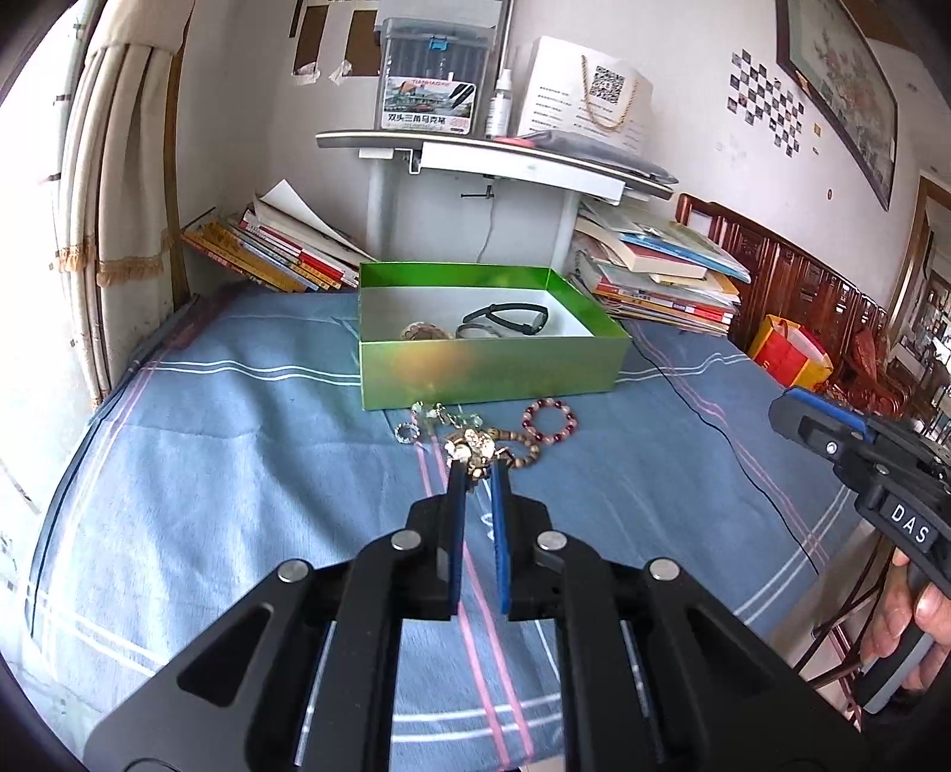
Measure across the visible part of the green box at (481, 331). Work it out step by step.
True size ~ 29.2 cm
Endpoints: (359, 337), (619, 326)
Apparent size = sqrt((619 - 359)**2 + (337 - 326)**2) = 260 px
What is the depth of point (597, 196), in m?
0.396
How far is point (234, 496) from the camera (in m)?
0.220
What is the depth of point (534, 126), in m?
0.467
